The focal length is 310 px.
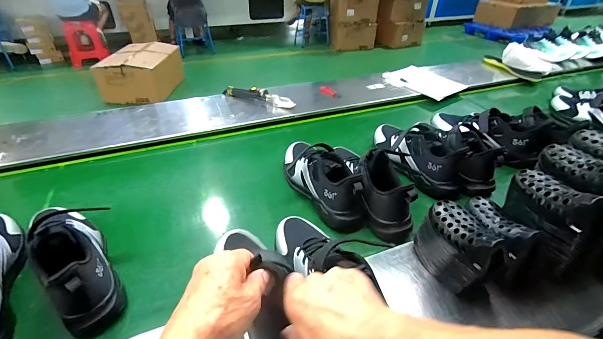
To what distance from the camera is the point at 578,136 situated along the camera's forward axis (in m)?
0.591

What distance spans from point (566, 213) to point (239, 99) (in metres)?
0.935

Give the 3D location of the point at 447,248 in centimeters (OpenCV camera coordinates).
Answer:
(21.6, 11.6, 45.8)

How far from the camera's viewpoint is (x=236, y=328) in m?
0.265

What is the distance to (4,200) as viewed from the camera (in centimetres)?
85.8

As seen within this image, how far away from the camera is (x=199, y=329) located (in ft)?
0.818

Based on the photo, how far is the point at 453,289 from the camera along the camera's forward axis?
1.587 ft

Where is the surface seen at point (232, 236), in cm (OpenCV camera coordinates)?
(-11.0, 10.7, 49.6)

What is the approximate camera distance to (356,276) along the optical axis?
299mm

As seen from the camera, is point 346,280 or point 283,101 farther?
point 283,101

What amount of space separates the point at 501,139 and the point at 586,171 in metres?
0.359

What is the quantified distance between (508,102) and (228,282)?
5.128ft

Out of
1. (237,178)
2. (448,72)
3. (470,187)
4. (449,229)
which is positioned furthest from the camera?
(448,72)

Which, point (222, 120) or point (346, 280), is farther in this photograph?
point (222, 120)

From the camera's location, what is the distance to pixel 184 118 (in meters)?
0.996

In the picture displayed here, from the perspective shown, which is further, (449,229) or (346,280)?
(449,229)

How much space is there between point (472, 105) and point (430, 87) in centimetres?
17.1

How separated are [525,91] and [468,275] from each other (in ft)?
4.150

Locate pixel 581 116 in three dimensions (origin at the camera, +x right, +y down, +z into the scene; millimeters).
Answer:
(890, -168, 989)

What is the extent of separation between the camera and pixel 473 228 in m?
0.436

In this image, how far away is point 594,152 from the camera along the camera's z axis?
55.5cm

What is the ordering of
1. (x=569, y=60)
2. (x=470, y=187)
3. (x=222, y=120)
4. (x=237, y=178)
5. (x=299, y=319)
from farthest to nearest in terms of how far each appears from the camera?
(x=569, y=60), (x=222, y=120), (x=237, y=178), (x=470, y=187), (x=299, y=319)

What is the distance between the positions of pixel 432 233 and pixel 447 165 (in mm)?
268
